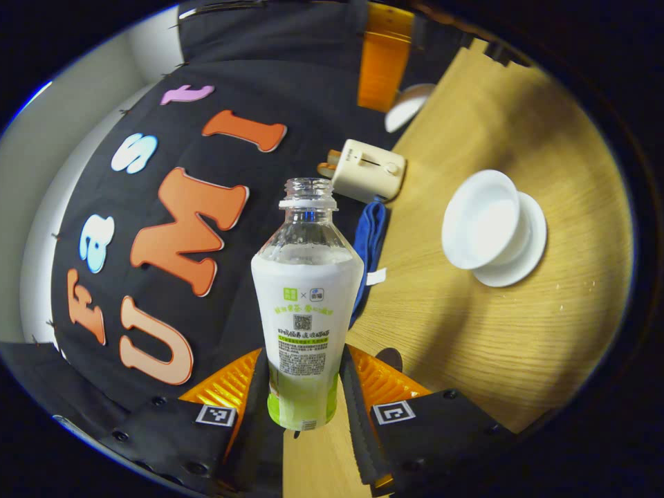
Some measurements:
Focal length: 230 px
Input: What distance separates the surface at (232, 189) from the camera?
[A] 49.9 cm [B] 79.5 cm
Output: A
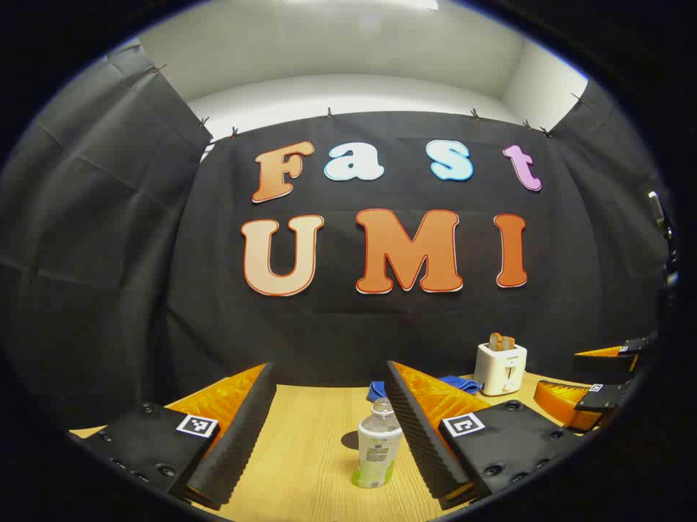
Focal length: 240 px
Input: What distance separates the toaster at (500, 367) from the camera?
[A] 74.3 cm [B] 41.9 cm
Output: B
